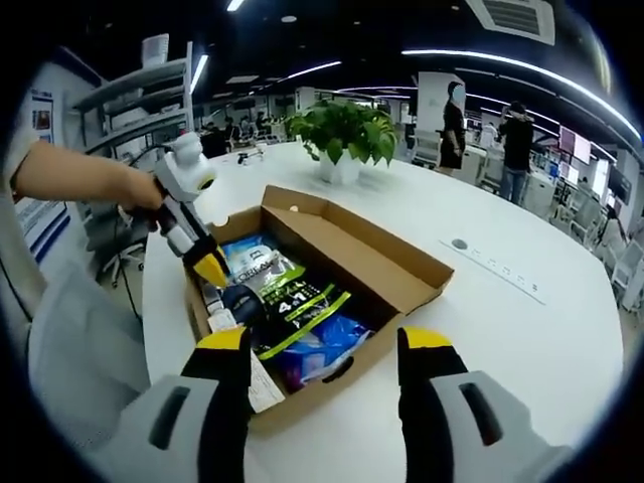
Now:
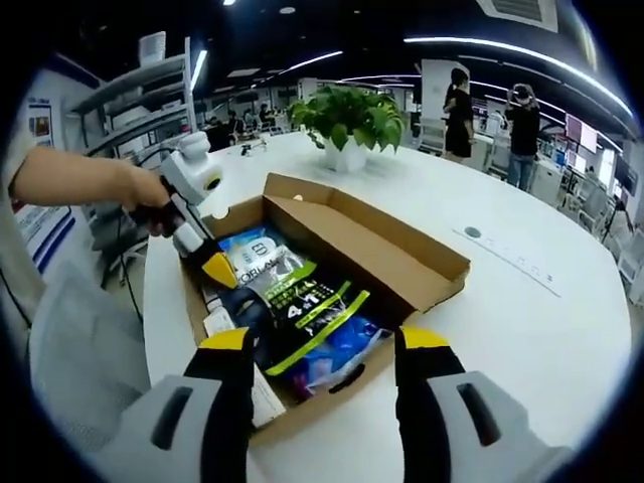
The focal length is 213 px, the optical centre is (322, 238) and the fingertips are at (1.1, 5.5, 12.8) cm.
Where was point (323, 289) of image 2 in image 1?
[311, 289]
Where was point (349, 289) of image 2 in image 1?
[333, 290]
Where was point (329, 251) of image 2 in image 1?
[322, 258]
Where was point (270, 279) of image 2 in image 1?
[264, 278]
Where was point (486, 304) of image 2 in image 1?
[469, 309]
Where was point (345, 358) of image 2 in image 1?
[336, 354]
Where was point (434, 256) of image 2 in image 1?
[419, 265]
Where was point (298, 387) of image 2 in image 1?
[291, 381]
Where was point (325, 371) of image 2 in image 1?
[318, 366]
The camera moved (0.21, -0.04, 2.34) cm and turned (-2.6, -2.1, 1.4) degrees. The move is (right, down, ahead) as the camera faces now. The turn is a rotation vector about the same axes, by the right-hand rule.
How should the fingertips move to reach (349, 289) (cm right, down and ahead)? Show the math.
In image 1: (333, 290)
Lens distortion: small
With the camera's turn undone = (333, 290) rotated by (2.6, 2.1, -1.4) degrees = (342, 280)
Disparity in y = 280 - 289 = -9 px, too small to triangulate
Depth by eye ≈ 20.0 cm
Right of the camera ≈ 2.6 cm
Down from the camera ≈ 5.0 cm
Offset = (right, down, depth) - fingertips = (2.6, 5.0, 20.0) - (1.1, 5.5, 12.8) = (1.5, -0.5, 7.2) cm
Would closing now pinch that exact spot? no
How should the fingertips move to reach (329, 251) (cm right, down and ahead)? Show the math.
In image 1: (322, 258)
Lens distortion: small
With the camera's turn undone = (322, 258) rotated by (2.6, 2.1, -1.4) degrees = (330, 248)
Disparity in y = 248 - 251 = -3 px, too small to triangulate
Depth by eye ≈ 22.3 cm
Right of the camera = (x - centre x) × depth / focal length = (329 - 322) × 22.3 / 213 = 0.7 cm
Down from the camera = (y - centre y) × depth / focal length = (251 - 238) × 22.3 / 213 = 1.4 cm
Offset = (right, down, depth) - fingertips = (0.7, 1.4, 22.3) - (1.1, 5.5, 12.8) = (-0.4, -4.1, 9.5) cm
Would closing now pinch that exact spot? no
